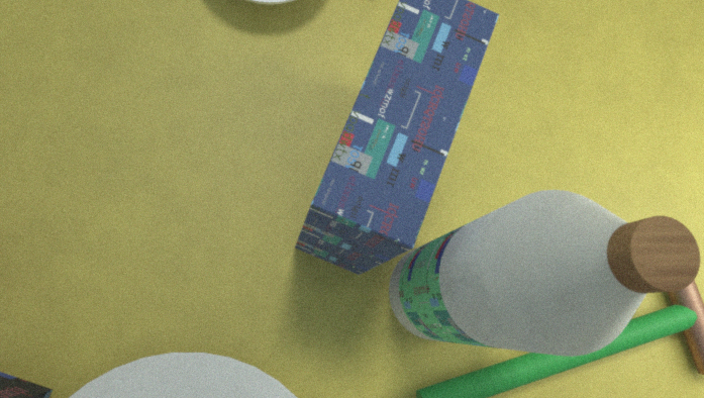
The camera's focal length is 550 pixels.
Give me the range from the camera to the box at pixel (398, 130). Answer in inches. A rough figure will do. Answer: Its depth is about 13in.
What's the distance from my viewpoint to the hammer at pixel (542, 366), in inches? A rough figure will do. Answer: 19in or so.
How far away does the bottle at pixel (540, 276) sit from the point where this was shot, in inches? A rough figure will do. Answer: Roughly 10in from the viewpoint.
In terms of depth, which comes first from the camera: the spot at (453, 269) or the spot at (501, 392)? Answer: The spot at (453, 269) is nearer the lens.
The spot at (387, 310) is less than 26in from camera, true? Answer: yes
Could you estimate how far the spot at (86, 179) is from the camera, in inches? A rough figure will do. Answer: It's 19in away.
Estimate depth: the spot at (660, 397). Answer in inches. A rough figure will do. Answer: Roughly 21in.
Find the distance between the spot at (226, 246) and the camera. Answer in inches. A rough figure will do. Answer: Depth: 20in.
